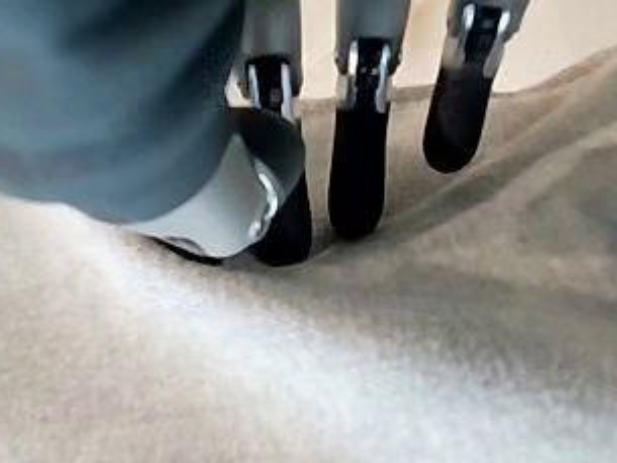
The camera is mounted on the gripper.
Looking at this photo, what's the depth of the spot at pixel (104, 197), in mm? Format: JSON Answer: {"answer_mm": 83}
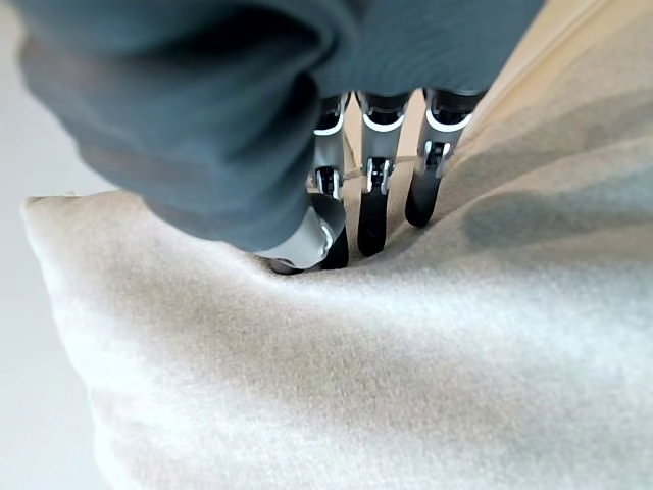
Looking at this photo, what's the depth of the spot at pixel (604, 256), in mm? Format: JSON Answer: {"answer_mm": 123}
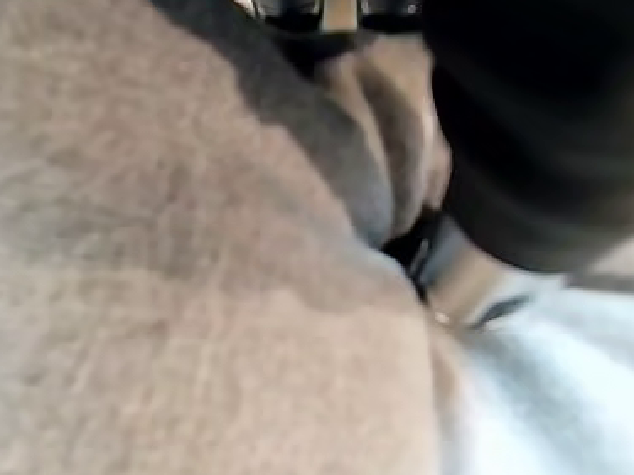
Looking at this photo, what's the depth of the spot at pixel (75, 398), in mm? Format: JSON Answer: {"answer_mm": 68}
